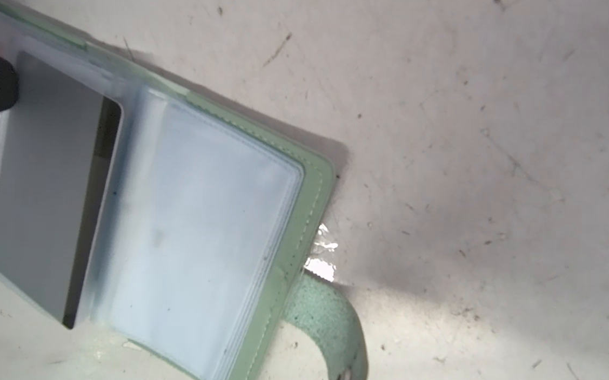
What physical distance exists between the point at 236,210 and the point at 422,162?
0.066 metres

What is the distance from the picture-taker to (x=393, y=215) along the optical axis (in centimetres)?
12.2

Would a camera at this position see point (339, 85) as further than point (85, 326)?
No

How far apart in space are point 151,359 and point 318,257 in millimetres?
93

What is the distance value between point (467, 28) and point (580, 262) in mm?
75

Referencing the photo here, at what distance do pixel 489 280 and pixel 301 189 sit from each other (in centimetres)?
6.9

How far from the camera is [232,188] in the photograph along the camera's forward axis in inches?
5.10

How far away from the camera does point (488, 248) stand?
0.380 feet

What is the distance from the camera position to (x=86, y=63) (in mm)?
138

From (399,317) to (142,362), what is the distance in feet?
0.385

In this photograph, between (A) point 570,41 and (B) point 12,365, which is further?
(B) point 12,365

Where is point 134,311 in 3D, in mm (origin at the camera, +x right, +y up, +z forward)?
(-74, -50, 159)

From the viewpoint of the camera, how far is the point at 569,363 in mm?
116

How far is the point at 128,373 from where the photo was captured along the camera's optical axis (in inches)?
6.60

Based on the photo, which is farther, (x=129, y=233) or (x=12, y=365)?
(x=12, y=365)

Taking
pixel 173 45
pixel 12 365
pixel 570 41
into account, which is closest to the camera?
pixel 570 41

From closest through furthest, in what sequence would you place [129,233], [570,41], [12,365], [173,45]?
[570,41]
[173,45]
[129,233]
[12,365]

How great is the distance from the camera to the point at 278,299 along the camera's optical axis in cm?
13.9

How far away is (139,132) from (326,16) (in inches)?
3.02

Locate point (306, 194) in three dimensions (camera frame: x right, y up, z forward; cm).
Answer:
(0.1, -0.2, 12.1)

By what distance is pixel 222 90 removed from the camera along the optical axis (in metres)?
0.128

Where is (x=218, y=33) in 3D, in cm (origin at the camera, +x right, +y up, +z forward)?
(-2.8, 4.8, 12.4)

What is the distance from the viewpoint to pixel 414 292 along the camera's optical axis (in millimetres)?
125
